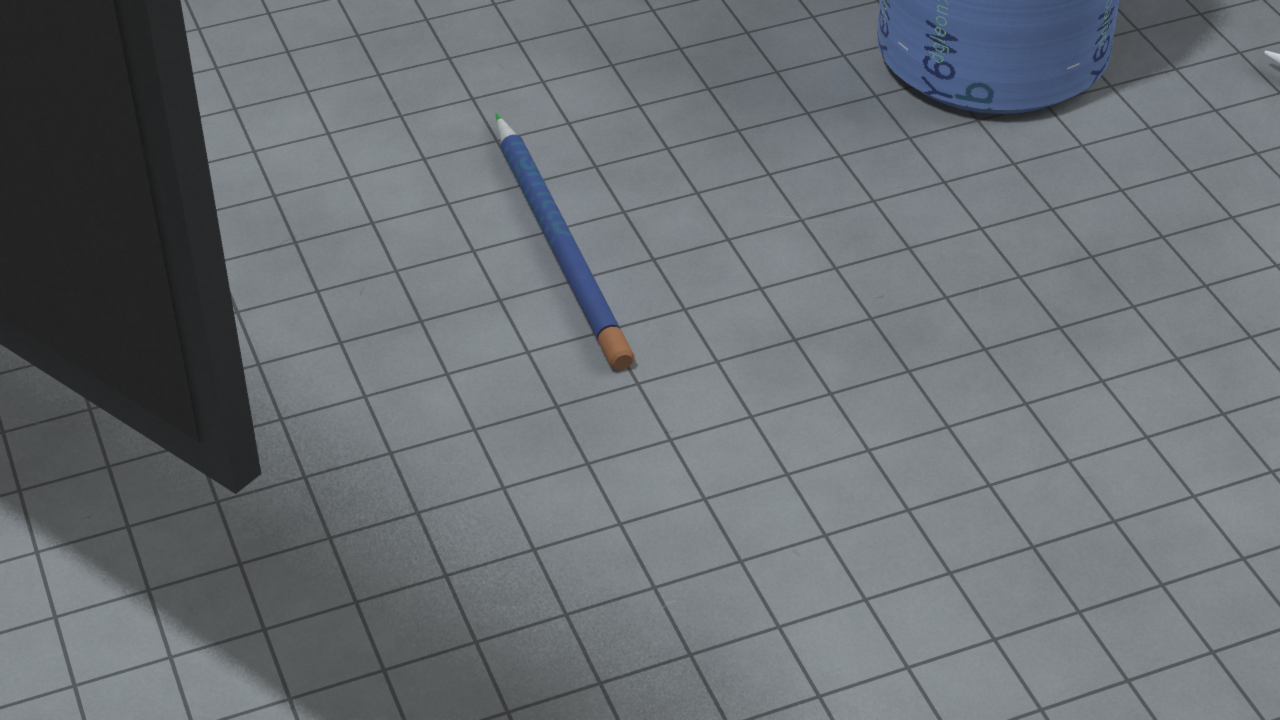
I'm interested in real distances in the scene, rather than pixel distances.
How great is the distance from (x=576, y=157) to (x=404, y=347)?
0.328ft

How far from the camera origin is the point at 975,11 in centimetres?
72.2

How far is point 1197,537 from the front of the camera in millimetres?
617

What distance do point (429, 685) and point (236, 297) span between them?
0.161 meters

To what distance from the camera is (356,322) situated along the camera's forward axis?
2.239 feet

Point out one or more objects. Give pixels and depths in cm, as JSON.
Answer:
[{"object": "pen", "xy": [565, 249], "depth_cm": 69.4}]

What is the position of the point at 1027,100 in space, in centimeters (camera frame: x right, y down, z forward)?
(12.2, -8.2, 74.2)

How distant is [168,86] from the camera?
1.470 feet

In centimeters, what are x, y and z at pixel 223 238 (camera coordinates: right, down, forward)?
(-12.6, -3.7, 71.1)

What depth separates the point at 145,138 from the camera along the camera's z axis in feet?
1.512

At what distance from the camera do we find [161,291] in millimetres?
491

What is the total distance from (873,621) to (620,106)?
22.9cm

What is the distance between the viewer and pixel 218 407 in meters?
0.504

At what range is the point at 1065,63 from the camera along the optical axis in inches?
29.03

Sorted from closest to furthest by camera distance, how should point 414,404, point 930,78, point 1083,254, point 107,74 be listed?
point 107,74
point 414,404
point 1083,254
point 930,78

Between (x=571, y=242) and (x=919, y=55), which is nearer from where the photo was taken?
(x=571, y=242)

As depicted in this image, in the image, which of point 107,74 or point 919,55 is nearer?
point 107,74

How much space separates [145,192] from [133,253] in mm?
22
